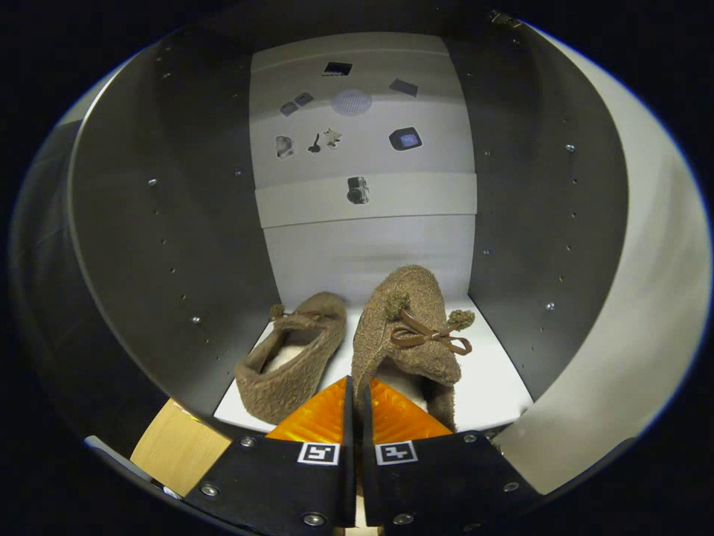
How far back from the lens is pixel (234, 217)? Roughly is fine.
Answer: 286 mm.
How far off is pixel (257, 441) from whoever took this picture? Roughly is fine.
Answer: 62 mm.
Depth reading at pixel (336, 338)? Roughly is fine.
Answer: 259 mm.
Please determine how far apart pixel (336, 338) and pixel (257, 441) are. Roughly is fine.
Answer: 199 mm.
